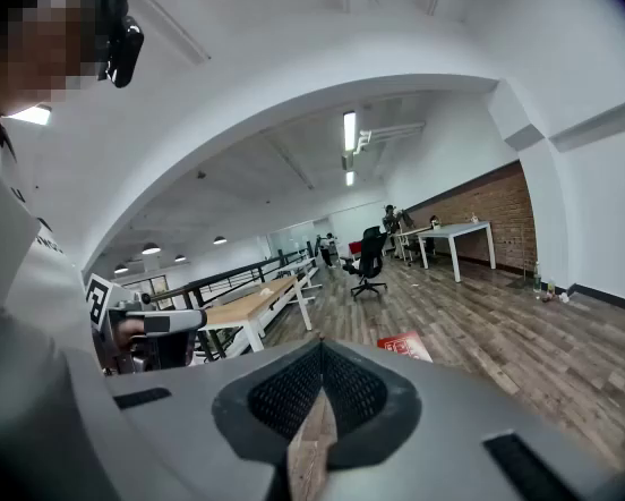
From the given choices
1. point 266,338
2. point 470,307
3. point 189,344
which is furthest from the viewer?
point 266,338

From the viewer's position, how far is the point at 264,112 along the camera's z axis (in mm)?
1113

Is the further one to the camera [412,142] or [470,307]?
[412,142]

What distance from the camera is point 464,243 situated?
2.53m

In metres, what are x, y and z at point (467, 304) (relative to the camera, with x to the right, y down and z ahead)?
(1.665, 0.573, 1.395)

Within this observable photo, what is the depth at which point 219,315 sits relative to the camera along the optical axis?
1.10 metres

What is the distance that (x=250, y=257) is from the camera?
18.754 feet

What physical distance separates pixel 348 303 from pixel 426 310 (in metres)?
1.24

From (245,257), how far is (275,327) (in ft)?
12.51

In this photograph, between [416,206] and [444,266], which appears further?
[416,206]

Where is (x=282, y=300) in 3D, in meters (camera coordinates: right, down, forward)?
(-0.632, 1.047, 3.472)

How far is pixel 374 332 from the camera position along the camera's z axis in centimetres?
161.0

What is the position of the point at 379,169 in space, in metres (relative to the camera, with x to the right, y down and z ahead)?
(2.303, -2.839, 5.401)

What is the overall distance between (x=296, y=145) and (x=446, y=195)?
10.980 ft

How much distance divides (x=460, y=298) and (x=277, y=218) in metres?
5.65

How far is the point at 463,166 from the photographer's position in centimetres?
193.2

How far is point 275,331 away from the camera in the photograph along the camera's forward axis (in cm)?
230.2

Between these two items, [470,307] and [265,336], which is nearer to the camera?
[470,307]

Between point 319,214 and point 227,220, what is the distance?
11.378 ft

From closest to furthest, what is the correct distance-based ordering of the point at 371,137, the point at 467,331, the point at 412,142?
1. the point at 467,331
2. the point at 371,137
3. the point at 412,142

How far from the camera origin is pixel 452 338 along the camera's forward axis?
1.07 metres

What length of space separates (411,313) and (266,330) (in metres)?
2.02

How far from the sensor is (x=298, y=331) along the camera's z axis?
7.070ft
